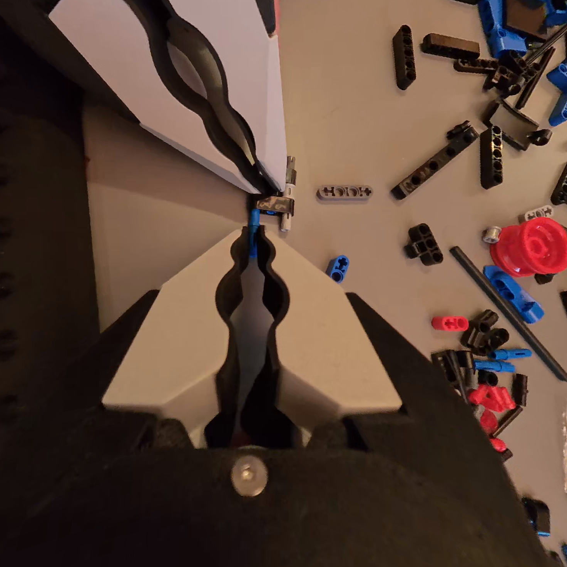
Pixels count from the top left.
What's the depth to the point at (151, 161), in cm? 14.3 cm
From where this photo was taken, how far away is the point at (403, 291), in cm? 17.5 cm
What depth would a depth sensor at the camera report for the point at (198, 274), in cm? 9.8 cm
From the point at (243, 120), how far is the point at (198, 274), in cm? 6.8 cm
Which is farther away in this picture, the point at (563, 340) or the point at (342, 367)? the point at (563, 340)
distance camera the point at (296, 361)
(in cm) 7.5 cm
